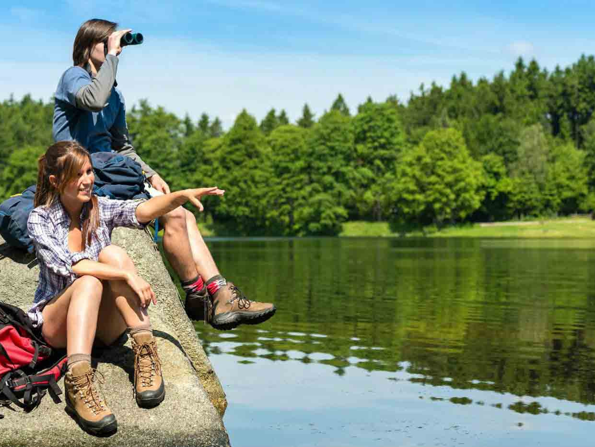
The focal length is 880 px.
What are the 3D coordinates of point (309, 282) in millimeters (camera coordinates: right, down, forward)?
(334, 1571, 23590)

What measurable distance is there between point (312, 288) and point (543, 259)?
51.8 feet

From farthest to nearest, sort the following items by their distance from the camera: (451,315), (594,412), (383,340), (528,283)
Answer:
(528,283) > (451,315) > (383,340) > (594,412)

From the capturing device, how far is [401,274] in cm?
2643

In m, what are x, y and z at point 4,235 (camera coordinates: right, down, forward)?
(-2.34, 0.09, 6.94)

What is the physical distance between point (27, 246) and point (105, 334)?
1320 mm

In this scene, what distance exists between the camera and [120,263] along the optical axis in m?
5.65

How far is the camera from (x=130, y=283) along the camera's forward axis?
5518 mm

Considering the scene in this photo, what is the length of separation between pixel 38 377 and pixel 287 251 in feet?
131

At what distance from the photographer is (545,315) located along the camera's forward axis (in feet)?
50.2

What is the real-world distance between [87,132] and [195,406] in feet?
8.62

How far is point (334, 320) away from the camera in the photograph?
14657 millimetres

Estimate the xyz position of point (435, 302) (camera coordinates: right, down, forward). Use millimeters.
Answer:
(2738, 1570, 17483)

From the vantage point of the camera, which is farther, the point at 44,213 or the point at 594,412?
the point at 594,412

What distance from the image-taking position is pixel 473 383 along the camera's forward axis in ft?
29.9

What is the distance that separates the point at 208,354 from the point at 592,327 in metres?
6.17

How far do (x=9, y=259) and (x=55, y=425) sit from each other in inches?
82.1

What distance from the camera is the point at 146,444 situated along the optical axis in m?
5.73

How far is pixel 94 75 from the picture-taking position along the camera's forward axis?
7065 millimetres

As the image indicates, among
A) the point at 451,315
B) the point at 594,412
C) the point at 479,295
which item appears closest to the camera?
the point at 594,412

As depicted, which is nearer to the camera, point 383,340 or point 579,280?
point 383,340

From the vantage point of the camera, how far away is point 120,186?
273 inches

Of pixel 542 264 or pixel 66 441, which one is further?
pixel 542 264
